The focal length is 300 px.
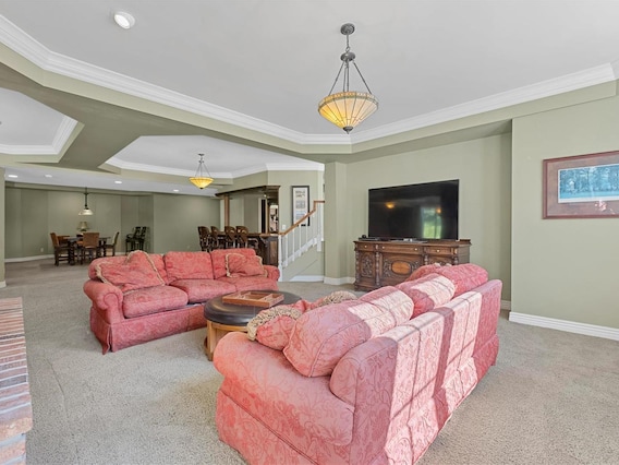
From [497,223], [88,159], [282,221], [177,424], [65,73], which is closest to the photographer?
[177,424]

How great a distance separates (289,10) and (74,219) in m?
12.0

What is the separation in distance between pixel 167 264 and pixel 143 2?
2766 millimetres

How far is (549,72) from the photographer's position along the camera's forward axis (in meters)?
3.41

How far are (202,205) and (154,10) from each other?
35.3ft

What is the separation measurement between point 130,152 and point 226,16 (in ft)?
16.3

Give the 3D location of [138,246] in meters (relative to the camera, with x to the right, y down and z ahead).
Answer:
(-6.57, 0.53, 11.40)

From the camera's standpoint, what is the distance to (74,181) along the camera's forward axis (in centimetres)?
851

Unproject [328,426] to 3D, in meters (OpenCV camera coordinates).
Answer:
(0.07, 0.70, 1.10)

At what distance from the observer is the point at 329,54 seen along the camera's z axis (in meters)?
2.94

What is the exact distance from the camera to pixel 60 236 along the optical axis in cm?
972

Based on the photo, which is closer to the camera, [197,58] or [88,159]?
[197,58]

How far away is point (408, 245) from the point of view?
4884 mm

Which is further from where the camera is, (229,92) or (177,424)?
(229,92)

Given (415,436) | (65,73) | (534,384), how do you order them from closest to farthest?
(415,436)
(534,384)
(65,73)

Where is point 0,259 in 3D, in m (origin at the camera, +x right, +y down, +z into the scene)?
(-6.25, 0.54, 5.87)

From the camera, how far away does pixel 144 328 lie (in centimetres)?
300

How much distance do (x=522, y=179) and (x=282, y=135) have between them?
3.50 metres

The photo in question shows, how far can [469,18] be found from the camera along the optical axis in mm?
2513

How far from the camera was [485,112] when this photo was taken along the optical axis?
4.13 meters

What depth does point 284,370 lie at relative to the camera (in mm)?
1285

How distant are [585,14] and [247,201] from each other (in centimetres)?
984

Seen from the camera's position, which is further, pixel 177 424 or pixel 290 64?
pixel 290 64
